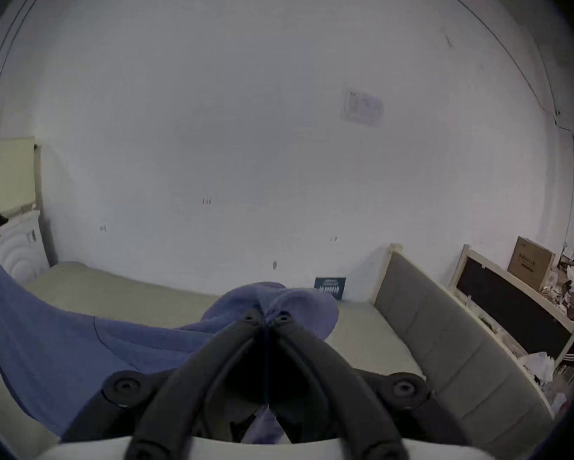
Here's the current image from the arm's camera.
Measured from the camera, pixel (x=180, y=319) is 0.73 m away.
In camera coordinates, pixel (x=410, y=254) has a depth of 1.08 m.
The distance between the lens and pixel (x=335, y=214) is 0.93 m.
Ranking pixel (x=338, y=126) and pixel (x=262, y=254) by depth, the farther comes out as pixel (x=262, y=254).
As the crow flies, pixel (x=107, y=179) to pixel (x=322, y=283) is 1.26 m.
The distance from pixel (x=335, y=214) to pixel (x=180, y=319) is 0.85 m.
The Euclidean distance from pixel (x=262, y=254) to pixel (x=410, y=254) measures 0.88 m.
From the viewpoint of this photo, pixel (x=107, y=179) is 0.72 m away.
